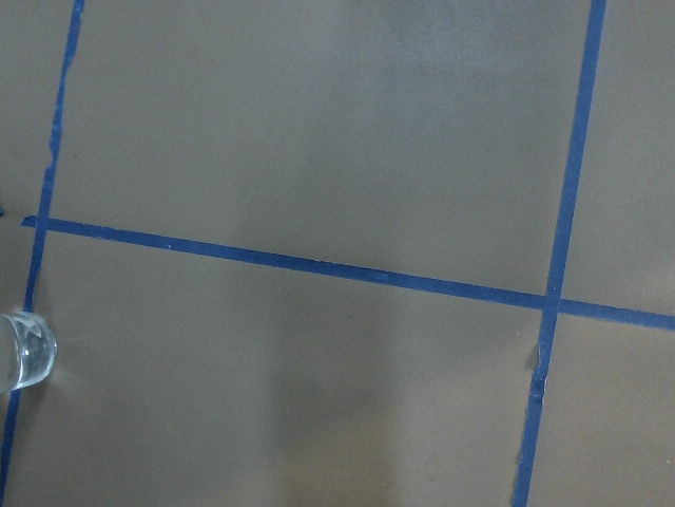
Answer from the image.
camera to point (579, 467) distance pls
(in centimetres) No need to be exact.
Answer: Close to 34 centimetres.
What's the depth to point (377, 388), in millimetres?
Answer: Roughly 359 millimetres from the viewpoint.
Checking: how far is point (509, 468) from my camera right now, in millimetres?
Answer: The depth is 346 millimetres.
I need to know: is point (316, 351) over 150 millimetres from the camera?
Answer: Yes.
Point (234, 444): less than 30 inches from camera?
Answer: Yes.
